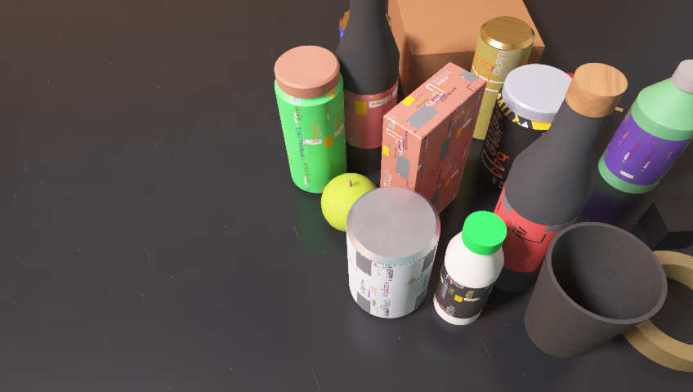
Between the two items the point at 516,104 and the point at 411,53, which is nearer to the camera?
the point at 516,104

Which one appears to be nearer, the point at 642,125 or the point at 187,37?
the point at 642,125

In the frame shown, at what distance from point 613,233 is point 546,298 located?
2.85 inches

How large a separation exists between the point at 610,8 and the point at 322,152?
0.53 m

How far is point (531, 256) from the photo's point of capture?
1.334 feet

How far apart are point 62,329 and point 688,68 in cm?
61.1

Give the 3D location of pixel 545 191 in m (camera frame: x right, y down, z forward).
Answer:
(0.141, -0.003, 0.346)

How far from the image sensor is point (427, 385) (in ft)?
1.36

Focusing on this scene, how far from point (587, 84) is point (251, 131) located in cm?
39.9

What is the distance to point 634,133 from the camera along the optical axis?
476 millimetres

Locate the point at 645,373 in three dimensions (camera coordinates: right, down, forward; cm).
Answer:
(25.3, 15.0, 41.4)

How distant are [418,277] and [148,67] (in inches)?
19.46

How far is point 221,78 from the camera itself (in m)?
0.65

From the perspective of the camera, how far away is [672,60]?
2.122ft

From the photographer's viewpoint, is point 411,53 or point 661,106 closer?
point 661,106

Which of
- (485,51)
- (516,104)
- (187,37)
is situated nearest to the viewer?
(516,104)

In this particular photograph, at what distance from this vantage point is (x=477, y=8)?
23.49 inches

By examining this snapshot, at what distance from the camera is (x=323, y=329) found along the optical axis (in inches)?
17.52

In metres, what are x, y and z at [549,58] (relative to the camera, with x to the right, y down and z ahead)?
(0.273, -0.185, 0.657)

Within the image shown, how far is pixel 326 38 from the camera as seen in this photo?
69.6 centimetres

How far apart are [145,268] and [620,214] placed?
48.8 cm

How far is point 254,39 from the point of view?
0.70 m

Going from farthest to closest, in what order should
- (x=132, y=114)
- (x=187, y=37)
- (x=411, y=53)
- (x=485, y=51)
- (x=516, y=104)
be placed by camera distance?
1. (x=187, y=37)
2. (x=132, y=114)
3. (x=411, y=53)
4. (x=485, y=51)
5. (x=516, y=104)
